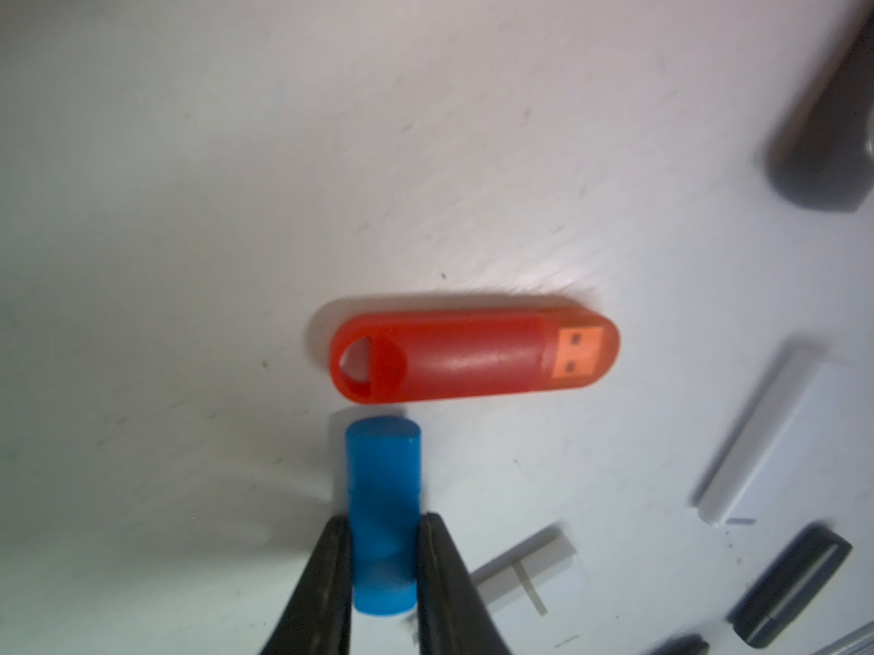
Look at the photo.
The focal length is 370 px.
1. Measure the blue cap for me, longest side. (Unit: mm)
49 mm
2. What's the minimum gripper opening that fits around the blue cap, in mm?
17 mm
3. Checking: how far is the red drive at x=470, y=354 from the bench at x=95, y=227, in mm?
70 mm
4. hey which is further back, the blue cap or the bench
the blue cap
